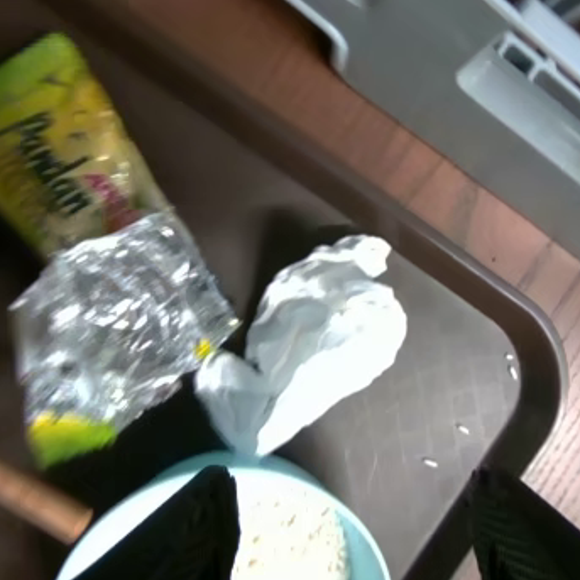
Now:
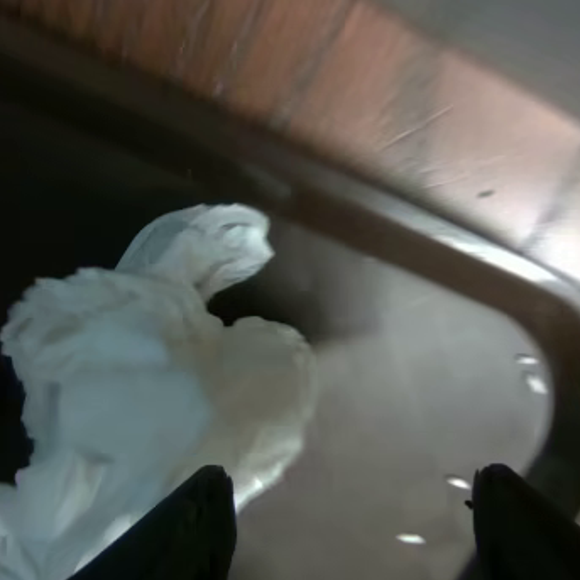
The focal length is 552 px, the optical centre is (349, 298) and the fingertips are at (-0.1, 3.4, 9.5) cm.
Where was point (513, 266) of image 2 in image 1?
[512, 296]
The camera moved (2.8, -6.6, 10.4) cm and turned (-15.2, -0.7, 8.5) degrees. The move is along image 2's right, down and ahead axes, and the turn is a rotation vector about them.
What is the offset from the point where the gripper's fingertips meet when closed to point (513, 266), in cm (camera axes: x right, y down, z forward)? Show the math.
Match in image 1: (512, 296)
Lens distortion: small
With the camera's turn undone = (512, 296) rotated by (15.2, 0.7, -8.5) degrees = (513, 120)
Shift in y = 120 − 266 = -146 px
Pixels from centre = 120 − 298 = -178 px
Depth = (focal length × move down − pixels from centre × move ahead) ÷ shift = (552 × (-6.6) − (-178) × 10.4) ÷ (-146) = (-3643.2 − (-1851.2)) ÷ (-146) = -1792 ÷ (-146) = 12.3 cm
Right of the camera = (x − centre x) × depth ÷ focal length = (513 − 349) × 12.3 ÷ 552 = 3.7 cm
Down from the camera = (y − centre y) × depth ÷ focal length = (266 − 298) × 12.3 ÷ 552 = -0.7 cm
Offset = (right, down, depth) − fingertips = (3.7, -0.7, 12.3) − (-0.1, 3.4, 9.5) = (3.8, -4.1, 2.8) cm
Would the fingertips close on that exact spot? no
